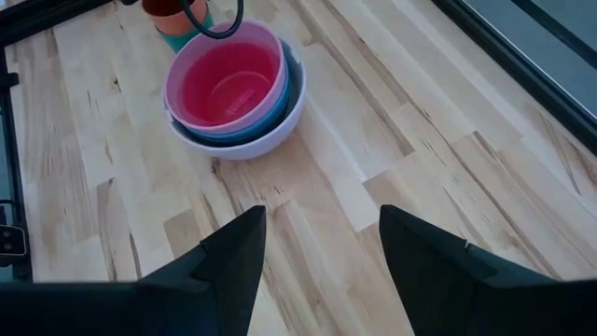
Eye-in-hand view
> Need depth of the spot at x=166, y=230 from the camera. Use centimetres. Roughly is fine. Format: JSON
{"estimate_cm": 41}
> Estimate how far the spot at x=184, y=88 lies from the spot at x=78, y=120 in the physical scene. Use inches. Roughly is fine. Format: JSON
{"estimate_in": 10}
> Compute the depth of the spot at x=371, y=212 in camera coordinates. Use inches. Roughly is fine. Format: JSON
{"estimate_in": 15}
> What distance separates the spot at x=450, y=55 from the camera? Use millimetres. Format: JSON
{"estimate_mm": 461}
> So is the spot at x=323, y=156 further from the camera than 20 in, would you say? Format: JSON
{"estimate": false}
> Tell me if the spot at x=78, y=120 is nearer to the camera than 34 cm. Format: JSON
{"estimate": false}
